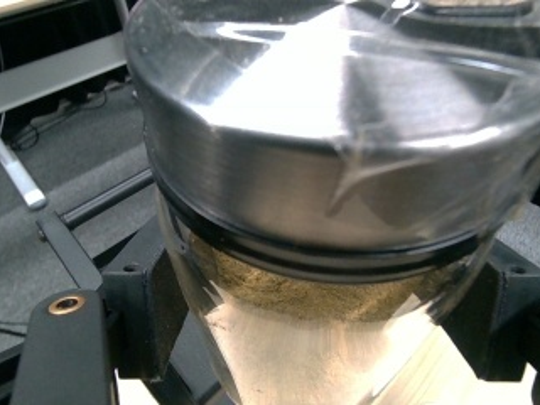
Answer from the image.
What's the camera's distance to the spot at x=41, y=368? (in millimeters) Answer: about 52 mm
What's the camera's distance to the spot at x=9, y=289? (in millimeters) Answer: about 1276 mm
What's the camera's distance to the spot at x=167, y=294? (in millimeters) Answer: about 80 mm
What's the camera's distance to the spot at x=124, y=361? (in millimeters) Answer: about 75 mm
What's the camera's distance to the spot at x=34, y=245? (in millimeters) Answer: about 1409 mm
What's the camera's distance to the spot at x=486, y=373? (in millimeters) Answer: about 76 mm
